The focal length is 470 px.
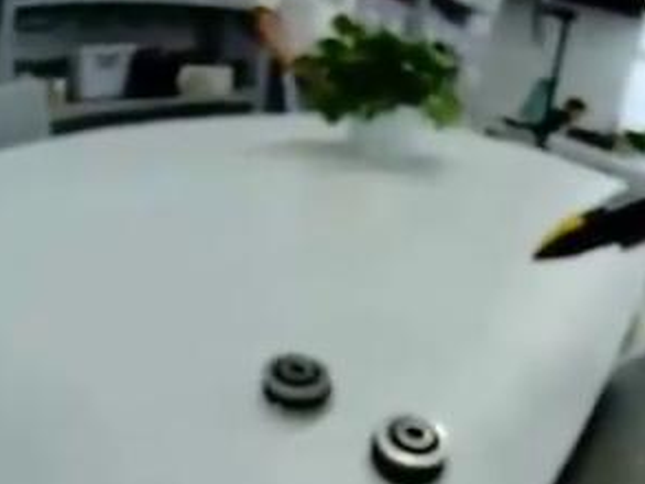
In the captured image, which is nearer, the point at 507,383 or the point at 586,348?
the point at 507,383

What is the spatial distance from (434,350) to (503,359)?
5.8 cm

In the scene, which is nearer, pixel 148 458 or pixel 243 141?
pixel 148 458

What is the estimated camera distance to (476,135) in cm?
187.6

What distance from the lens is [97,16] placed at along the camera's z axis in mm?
2255

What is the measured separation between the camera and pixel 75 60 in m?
2.046

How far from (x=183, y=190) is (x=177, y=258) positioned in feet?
0.766

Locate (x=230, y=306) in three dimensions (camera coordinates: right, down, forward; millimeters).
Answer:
(-76, 52, 375)

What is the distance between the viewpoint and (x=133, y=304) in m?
0.361

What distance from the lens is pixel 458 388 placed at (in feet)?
1.010

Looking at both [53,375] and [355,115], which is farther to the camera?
[355,115]

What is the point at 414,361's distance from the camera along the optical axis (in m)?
0.332

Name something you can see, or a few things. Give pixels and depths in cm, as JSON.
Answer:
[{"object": "green plant", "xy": [379, 71], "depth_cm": 87.5}]

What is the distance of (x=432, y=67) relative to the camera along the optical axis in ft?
2.845

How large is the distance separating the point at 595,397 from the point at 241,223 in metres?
0.419

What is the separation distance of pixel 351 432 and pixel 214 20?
307.3cm

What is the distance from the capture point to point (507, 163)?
1.310 meters

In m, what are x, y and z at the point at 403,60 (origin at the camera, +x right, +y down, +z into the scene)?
(0.152, -0.363, 0.866)
